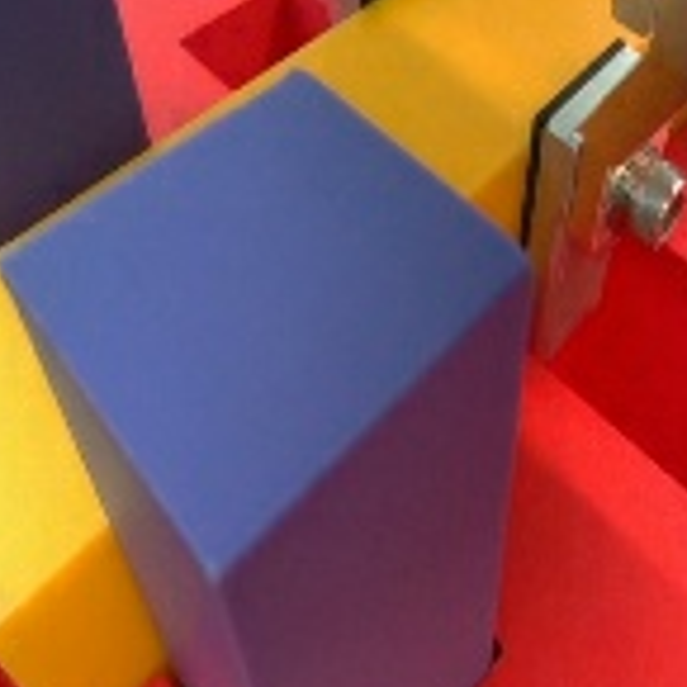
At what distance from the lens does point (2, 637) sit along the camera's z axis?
0.246 ft

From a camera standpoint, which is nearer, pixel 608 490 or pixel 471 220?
pixel 471 220

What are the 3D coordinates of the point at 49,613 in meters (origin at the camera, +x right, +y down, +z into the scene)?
(-0.030, 0.021, 0.079)

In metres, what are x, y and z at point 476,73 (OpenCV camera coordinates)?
(0.021, -0.032, 0.118)

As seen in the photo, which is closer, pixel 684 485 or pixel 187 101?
pixel 684 485

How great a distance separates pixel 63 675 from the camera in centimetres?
8.4

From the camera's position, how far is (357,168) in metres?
0.06

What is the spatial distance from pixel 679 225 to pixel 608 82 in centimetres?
3.9

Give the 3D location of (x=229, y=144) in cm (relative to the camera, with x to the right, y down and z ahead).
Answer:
(-1.0, -1.3, 6.8)

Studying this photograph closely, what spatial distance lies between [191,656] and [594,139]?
2.93 inches

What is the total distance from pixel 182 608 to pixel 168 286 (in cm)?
2.0

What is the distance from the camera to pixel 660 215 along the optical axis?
0.10 metres

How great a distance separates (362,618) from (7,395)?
0.05 m

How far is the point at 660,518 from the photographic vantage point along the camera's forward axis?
0.346ft

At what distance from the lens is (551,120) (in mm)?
108

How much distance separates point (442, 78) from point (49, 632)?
81mm

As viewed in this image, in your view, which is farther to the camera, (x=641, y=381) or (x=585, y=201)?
(x=641, y=381)

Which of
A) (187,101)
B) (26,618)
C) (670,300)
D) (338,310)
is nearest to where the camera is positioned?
(338,310)

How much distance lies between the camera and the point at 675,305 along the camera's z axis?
139mm

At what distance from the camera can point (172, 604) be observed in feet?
0.21

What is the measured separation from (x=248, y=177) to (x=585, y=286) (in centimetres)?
8.3

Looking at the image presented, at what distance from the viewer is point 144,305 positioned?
2.29 inches

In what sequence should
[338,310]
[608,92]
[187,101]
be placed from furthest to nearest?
[187,101], [608,92], [338,310]
